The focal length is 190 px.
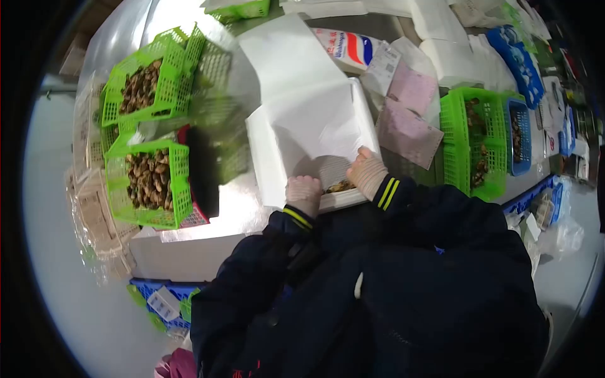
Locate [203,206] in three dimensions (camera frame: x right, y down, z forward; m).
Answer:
(-0.358, 0.055, 0.535)

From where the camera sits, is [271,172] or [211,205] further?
[211,205]

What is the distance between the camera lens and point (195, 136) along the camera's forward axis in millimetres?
494

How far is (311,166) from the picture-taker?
1.638 ft

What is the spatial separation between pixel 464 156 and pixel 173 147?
73.5 cm

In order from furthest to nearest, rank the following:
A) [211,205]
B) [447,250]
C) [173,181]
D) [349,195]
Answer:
[211,205] → [349,195] → [173,181] → [447,250]

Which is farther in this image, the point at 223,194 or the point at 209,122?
the point at 223,194

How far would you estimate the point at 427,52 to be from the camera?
43.5 cm

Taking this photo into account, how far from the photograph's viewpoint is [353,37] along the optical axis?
0.426 m

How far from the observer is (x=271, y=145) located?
0.428 meters

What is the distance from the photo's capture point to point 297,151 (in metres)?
0.469

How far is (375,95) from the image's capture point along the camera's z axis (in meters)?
0.495

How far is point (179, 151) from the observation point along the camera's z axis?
0.378 m

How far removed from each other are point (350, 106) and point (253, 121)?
0.821 feet

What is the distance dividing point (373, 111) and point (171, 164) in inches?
21.39

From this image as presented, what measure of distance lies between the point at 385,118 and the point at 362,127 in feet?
0.400

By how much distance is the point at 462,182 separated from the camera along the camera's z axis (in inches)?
17.44

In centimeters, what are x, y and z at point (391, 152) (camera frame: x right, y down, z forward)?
(22.6, -10.9, 54.9)

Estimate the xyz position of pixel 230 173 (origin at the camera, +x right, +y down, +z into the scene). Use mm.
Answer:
(-263, -47, 547)

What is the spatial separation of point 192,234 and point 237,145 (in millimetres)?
376

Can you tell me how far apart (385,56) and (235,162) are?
0.543 meters

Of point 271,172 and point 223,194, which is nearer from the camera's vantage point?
point 271,172

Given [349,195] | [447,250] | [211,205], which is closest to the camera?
[447,250]
